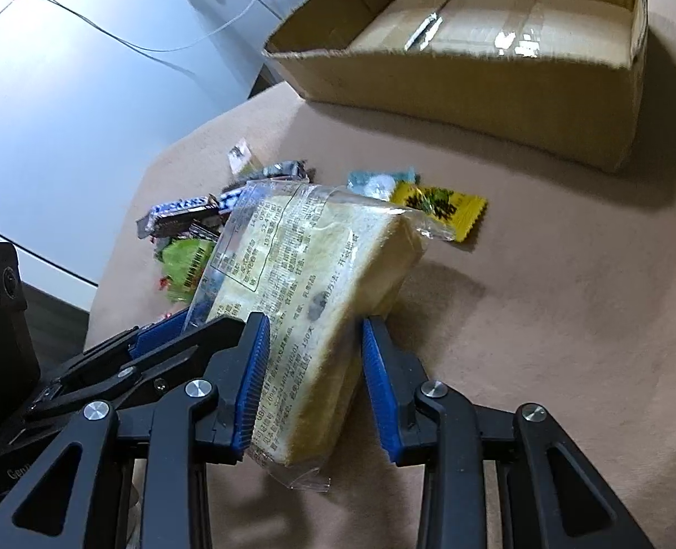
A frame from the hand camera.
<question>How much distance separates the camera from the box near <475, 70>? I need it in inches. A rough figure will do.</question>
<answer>about 4 in</answer>
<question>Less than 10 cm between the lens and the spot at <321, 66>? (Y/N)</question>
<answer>N</answer>
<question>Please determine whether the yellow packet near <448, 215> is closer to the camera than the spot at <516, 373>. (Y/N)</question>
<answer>N</answer>
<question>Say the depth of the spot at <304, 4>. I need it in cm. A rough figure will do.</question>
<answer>about 22 cm</answer>
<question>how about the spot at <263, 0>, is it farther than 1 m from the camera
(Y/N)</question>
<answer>N</answer>
